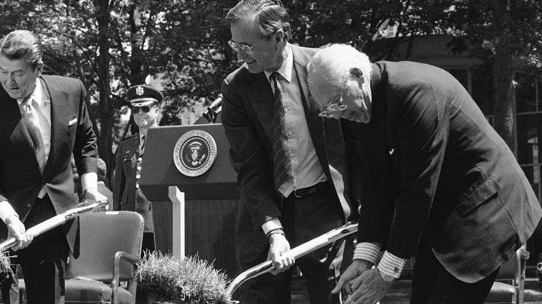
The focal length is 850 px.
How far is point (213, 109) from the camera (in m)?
5.453
